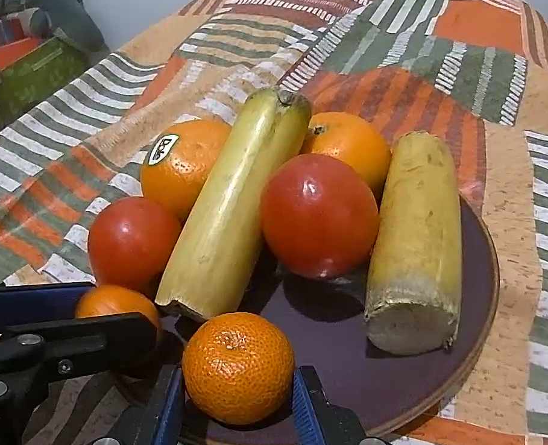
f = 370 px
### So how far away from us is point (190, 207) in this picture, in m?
The depth of point (190, 207) is 0.179 meters.

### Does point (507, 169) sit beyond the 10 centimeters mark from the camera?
Yes.

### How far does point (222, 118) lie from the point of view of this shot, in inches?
Point (222, 118) appears at a camera distance of 11.2 inches.

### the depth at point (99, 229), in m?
In camera coordinates, point (99, 229) has a depth of 0.156 meters.

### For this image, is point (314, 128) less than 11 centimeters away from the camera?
No.

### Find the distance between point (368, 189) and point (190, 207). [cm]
A string stretched from point (368, 189) to point (190, 207) would measure 8.7 centimeters.

